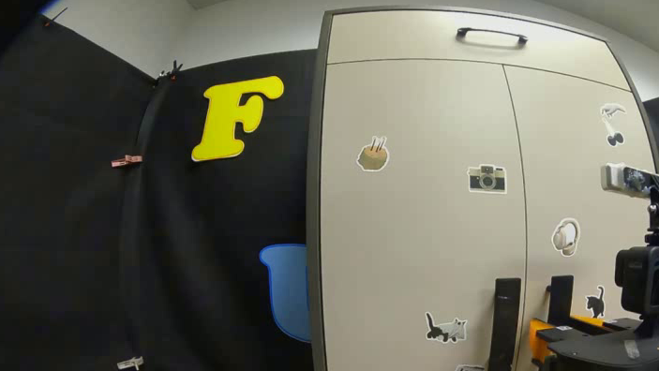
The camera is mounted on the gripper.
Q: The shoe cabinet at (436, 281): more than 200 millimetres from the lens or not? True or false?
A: True
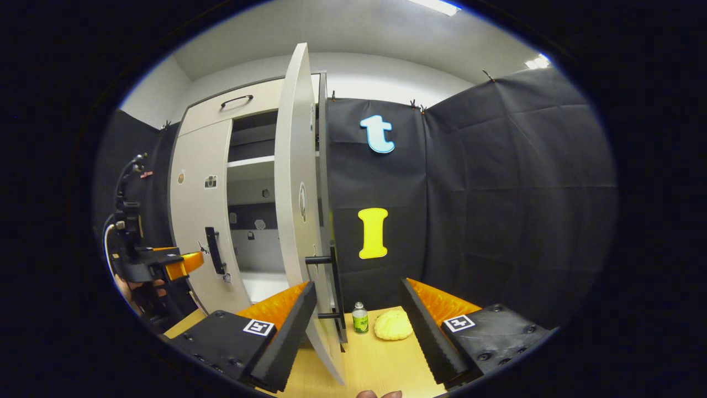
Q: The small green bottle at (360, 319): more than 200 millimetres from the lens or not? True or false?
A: True
